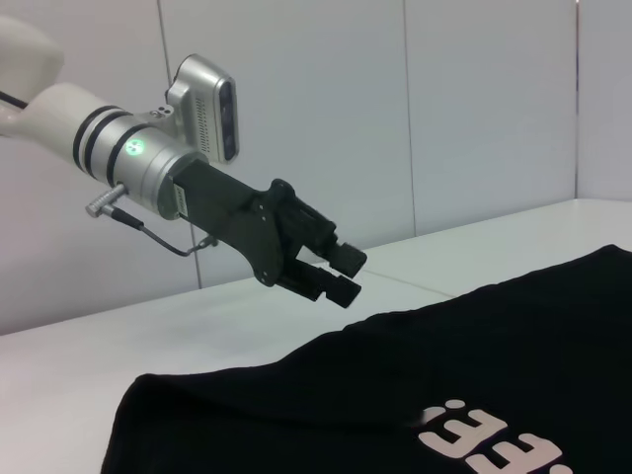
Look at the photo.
From the viewpoint of this photo, the cloth at <341, 380> is nineteen inches away.
The point at <451, 129> and the cloth at <341, 380> sit about twenty-five inches from each other.
The photo places the point at <451, 129> at a depth of forty inches.
The camera is separated from the point at <557, 163> by forty-six inches.
The point at <616, 125> is more remote from the camera than the point at <339, 117> by seven inches.
